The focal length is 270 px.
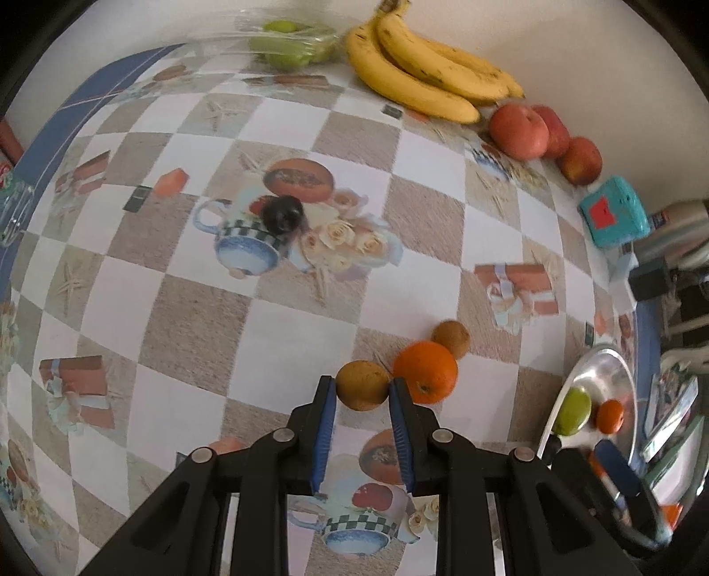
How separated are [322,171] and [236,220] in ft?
0.24

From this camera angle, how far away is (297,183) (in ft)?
0.59

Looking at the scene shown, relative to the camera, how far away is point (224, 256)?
0.518ft

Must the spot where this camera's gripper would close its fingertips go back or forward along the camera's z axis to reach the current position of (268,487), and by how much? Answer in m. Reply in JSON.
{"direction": "back", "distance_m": 0.078}

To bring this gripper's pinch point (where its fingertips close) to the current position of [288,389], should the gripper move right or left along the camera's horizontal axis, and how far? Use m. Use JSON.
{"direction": "left", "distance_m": 0.041}

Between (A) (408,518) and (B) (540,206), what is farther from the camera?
(B) (540,206)

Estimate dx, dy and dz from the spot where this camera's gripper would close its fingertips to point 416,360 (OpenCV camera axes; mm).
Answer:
(30, -9, 10)

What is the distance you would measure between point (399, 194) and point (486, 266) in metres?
0.09

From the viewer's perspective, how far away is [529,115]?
0.658ft

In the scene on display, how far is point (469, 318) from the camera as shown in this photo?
0.18m

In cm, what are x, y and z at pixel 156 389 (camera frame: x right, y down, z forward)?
(-12.5, 4.8, 13.0)

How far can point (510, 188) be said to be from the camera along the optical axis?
22.8 cm

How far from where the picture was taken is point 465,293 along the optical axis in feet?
0.62

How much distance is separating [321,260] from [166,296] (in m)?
0.11

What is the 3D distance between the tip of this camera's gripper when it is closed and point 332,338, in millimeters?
40

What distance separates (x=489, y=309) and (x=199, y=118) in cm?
30.3

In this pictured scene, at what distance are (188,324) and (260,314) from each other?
4.8cm

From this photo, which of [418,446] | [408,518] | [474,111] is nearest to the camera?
[418,446]

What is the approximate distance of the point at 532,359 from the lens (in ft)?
0.63

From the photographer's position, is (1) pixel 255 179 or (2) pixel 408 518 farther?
(1) pixel 255 179

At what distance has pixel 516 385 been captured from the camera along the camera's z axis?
0.18 metres

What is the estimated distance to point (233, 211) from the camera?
16.5cm

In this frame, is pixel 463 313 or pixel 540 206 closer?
pixel 463 313

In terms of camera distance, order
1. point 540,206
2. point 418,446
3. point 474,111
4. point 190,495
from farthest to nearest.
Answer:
point 540,206, point 474,111, point 418,446, point 190,495

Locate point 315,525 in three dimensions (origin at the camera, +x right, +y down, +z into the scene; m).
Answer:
(-0.027, 0.134, 0.131)

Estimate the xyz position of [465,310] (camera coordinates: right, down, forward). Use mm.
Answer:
(76, -1, 186)

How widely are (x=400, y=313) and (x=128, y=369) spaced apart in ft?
0.61
